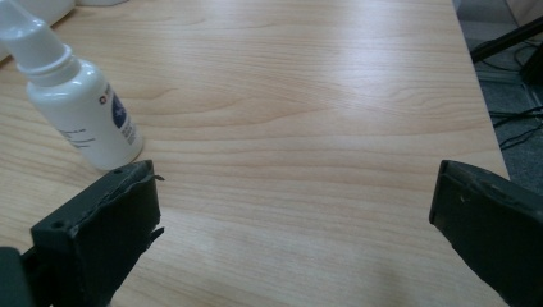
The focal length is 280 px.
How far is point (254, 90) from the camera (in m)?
0.19
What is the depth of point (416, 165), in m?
0.14
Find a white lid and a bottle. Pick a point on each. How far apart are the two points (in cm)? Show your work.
White lid: at (48, 63), depth: about 10.8 cm
Bottle: at (72, 96), depth: about 11.5 cm
Difference across the image: about 1.2 cm
Depth difference = 11.5 - 10.8 = 0.7 cm
Total distance = sqrt(difference across the image^2 + depth difference^2) = sqrt(1.2^2 + 0.7^2) = 1.4 cm
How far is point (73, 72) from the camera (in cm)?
11.5
